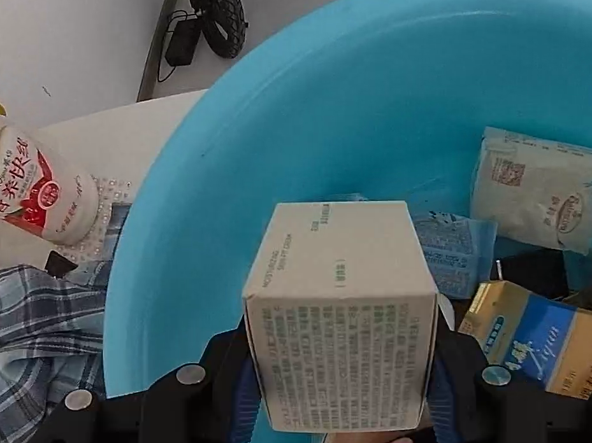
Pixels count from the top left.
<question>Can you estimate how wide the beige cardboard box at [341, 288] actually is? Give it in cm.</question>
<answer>4.1 cm</answer>
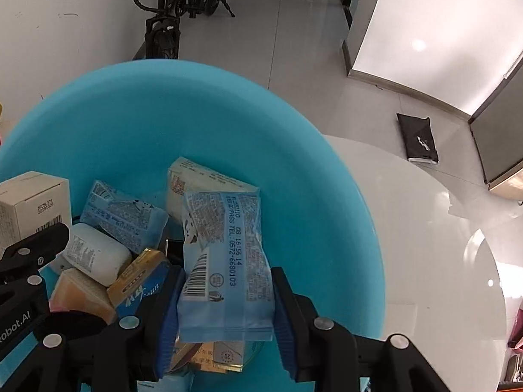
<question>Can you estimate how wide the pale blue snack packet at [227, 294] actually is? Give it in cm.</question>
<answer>3.7 cm</answer>
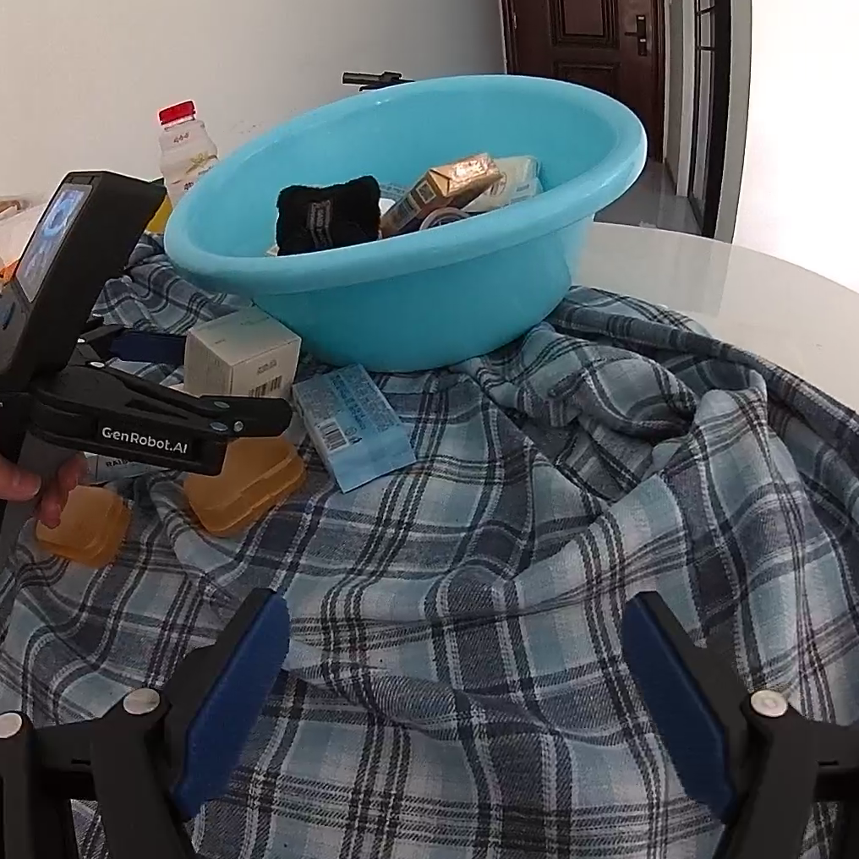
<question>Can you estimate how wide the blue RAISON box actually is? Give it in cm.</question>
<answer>4.3 cm</answer>
